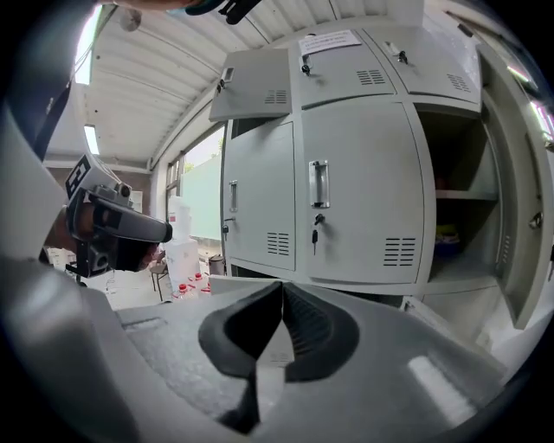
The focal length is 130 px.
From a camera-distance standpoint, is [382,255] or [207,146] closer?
[382,255]

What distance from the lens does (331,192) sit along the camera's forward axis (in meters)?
0.272

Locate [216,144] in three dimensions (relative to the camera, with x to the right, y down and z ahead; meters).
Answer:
(-1.036, -1.231, 1.886)

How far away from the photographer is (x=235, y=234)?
0.441m

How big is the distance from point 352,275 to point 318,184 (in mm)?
219

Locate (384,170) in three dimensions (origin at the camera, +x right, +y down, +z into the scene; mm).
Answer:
(220, -101, 219)

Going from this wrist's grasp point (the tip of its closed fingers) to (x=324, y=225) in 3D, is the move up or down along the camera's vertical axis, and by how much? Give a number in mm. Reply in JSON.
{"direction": "up", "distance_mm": 38}

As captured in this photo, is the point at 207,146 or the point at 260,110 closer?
the point at 260,110

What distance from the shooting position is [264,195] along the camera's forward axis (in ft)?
1.234

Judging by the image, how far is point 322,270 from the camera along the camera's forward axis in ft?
0.931

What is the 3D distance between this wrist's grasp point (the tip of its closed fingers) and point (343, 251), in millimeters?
216

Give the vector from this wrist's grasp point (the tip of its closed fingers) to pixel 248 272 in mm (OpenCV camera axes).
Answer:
(-118, 166, 389)

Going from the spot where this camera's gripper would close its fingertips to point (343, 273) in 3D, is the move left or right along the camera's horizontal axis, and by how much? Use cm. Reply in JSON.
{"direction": "right", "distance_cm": 15.1}

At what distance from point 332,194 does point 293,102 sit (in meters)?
0.317

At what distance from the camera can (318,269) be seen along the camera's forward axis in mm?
287

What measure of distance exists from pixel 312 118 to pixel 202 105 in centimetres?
221.9

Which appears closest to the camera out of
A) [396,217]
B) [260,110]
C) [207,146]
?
[396,217]

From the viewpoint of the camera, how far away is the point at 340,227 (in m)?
0.265

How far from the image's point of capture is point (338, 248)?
268mm

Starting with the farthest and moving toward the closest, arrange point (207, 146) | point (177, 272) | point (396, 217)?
point (207, 146) → point (177, 272) → point (396, 217)

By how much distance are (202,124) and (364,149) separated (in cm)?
258.7

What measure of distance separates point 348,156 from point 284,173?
166 millimetres

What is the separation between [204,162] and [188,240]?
4.790 ft

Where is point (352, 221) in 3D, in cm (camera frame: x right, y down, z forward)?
(15.5, 0.7, 25.4)

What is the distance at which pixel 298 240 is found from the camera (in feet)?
1.081

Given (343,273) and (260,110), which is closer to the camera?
(343,273)

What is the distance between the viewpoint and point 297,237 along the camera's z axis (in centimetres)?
33.1
